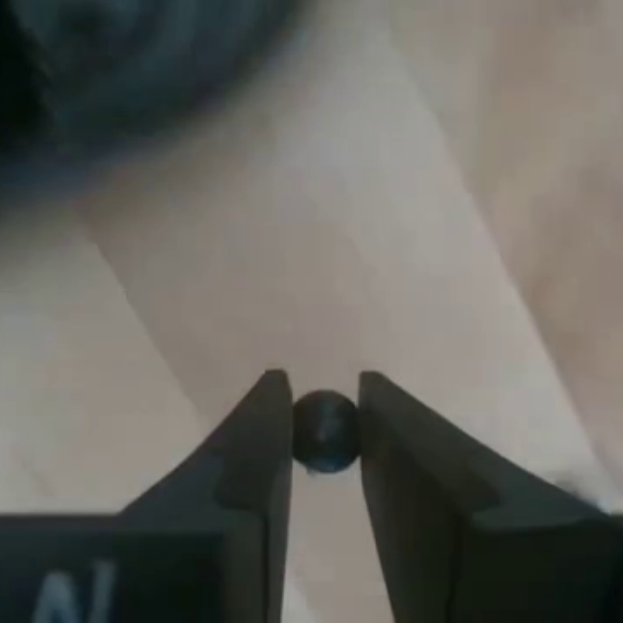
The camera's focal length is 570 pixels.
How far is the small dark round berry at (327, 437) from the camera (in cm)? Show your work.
True span ≈ 1.4 cm
Opposite edges: (327, 391), (327, 473)
Span in pixels = 473 - 391 = 82 px
Distance = focal length * true span / span in pixels = 570 * 1.4 / 82 = 9.7 cm
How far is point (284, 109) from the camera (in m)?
0.144
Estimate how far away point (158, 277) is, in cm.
15.0
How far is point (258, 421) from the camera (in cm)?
8.1
